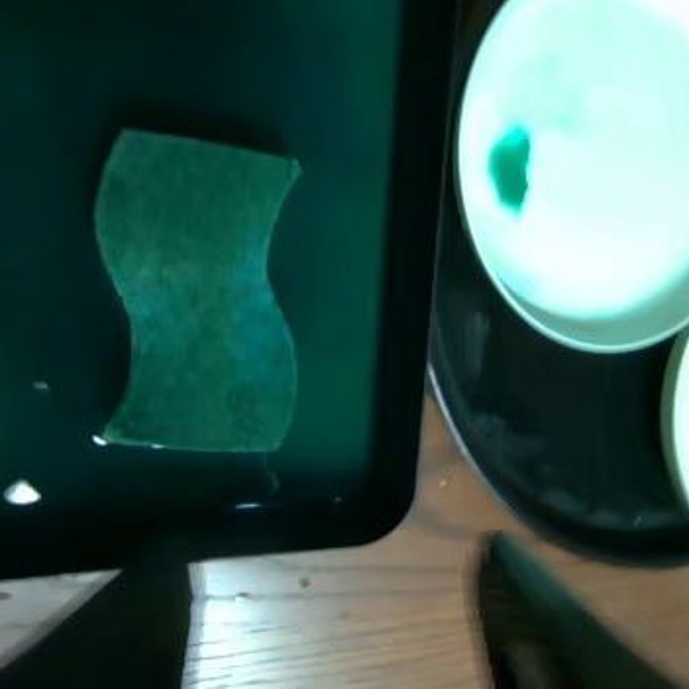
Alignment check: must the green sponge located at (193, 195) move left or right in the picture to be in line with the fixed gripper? Right.
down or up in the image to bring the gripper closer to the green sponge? Up.
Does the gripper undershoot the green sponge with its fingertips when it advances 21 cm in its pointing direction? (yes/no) No.
